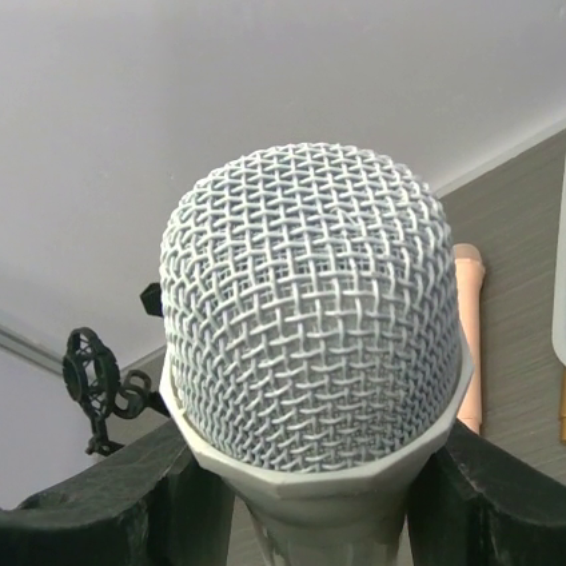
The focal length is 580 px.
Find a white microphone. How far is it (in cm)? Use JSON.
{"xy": [317, 373], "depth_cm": 7.8}
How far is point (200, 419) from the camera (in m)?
0.09
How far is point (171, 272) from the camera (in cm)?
8.1
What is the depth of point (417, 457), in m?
0.09
